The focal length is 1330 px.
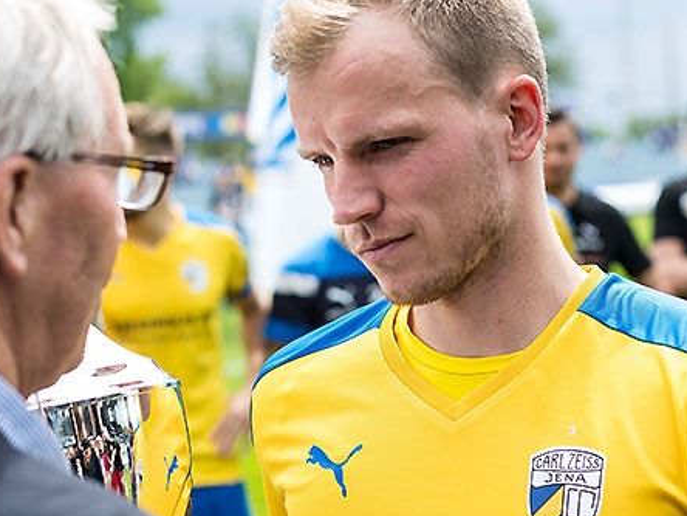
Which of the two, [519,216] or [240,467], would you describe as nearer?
[519,216]

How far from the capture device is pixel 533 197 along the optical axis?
2.16 m

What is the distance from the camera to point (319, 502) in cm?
214

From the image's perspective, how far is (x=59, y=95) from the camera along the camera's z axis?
4.31ft

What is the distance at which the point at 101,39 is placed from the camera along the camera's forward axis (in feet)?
4.93

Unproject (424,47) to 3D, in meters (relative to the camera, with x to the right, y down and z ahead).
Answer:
(0.12, -0.32, 2.02)

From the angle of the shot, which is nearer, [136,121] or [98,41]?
[98,41]

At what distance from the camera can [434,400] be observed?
211 cm

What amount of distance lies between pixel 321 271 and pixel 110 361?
3288mm

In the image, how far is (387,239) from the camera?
2.05 metres

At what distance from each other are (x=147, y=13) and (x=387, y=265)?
141 feet

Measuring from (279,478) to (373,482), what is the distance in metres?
0.25

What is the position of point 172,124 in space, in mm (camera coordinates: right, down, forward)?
(-804, -626, 6277)

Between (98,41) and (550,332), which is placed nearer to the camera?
(98,41)

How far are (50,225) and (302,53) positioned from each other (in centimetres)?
83

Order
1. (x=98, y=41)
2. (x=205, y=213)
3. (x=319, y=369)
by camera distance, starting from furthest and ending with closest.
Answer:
(x=205, y=213) > (x=319, y=369) > (x=98, y=41)

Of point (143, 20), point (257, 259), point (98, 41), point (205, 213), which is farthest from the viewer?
point (143, 20)

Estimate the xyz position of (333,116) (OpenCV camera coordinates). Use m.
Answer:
(-0.02, -0.22, 2.04)

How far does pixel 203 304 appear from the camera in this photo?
20.0 feet

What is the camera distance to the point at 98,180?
1.39m

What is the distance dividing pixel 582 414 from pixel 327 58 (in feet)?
2.20

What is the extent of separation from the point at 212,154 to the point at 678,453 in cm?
6109

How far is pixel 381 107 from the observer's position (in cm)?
201
